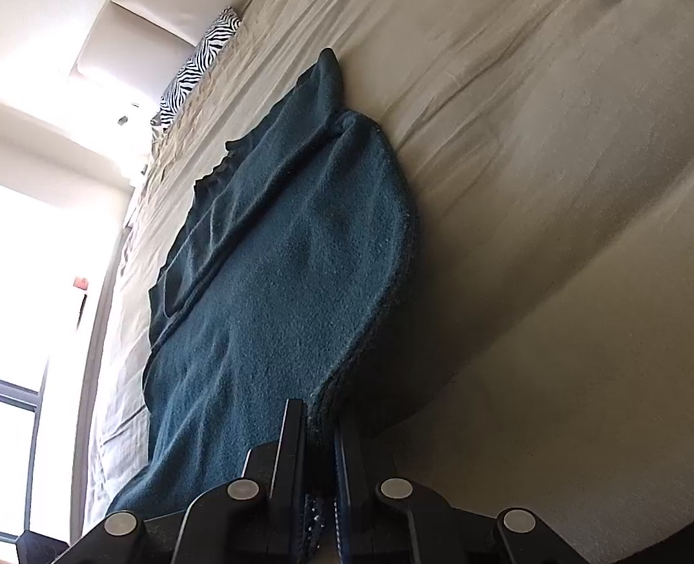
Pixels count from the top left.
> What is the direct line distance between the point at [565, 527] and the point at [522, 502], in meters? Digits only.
0.024
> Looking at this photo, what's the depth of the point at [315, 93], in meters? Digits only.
0.443
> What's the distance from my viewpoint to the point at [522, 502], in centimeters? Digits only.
14.3
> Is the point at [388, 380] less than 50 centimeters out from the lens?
Yep.
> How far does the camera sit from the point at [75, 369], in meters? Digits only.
1.868
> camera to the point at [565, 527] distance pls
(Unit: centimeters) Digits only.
12.4
